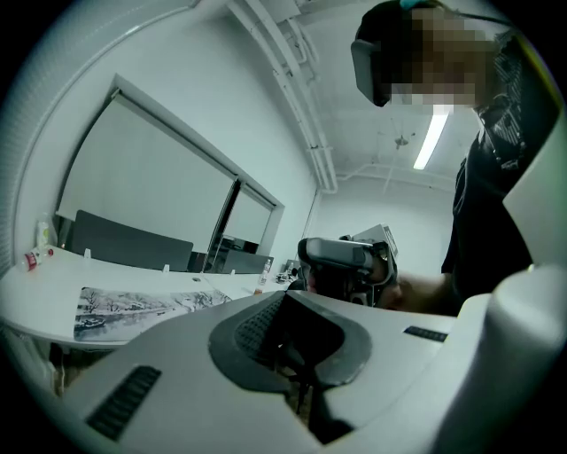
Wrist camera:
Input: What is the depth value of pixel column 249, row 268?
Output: Its depth is about 1.442m.
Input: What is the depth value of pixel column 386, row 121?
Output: Its depth is about 1.455m.
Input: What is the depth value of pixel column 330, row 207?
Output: Its depth is about 2.933m.
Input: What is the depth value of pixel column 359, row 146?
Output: Its depth is about 2.187m.
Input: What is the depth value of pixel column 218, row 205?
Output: Its depth is about 1.210m.
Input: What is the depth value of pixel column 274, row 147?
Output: Its depth is about 1.474m.
